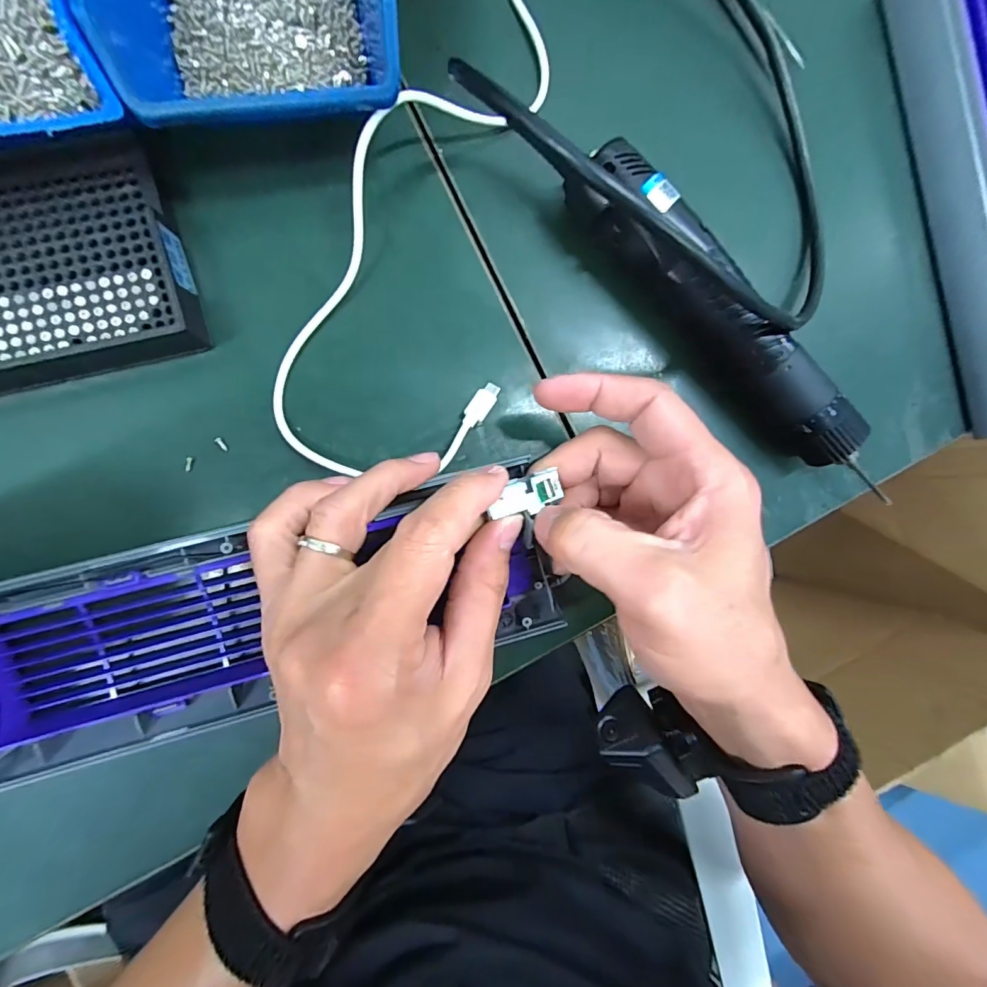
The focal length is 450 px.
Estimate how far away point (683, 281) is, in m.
0.220
